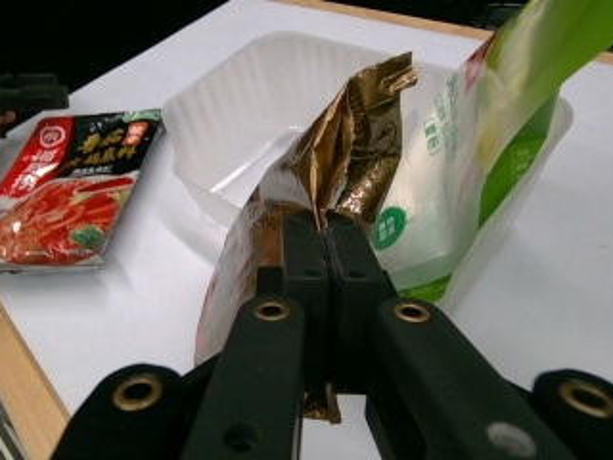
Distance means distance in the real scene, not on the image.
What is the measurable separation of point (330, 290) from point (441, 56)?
429mm

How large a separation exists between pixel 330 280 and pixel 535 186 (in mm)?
281

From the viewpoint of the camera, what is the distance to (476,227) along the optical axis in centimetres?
16.4

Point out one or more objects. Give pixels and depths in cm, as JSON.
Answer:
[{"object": "glossy red-and-black food pouch", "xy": [52, 192], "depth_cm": 34.5}]

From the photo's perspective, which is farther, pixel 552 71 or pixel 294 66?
pixel 294 66

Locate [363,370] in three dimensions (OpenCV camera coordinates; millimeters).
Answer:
(11, 28, 83)

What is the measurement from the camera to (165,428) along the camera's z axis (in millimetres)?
51

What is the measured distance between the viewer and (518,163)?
203 millimetres

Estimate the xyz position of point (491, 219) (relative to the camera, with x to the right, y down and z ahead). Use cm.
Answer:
(8.2, -0.5, 19.0)

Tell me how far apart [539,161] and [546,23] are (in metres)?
0.102

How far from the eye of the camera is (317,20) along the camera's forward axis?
1.787 feet

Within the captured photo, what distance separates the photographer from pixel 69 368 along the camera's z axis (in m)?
0.272

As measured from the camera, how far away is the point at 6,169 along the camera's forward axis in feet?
1.438

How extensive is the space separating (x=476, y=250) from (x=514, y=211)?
0.248 ft

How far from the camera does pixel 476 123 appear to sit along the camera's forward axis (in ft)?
0.517

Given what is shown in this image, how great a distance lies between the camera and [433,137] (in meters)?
0.222

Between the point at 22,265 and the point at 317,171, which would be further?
the point at 22,265

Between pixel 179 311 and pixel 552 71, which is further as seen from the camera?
pixel 179 311
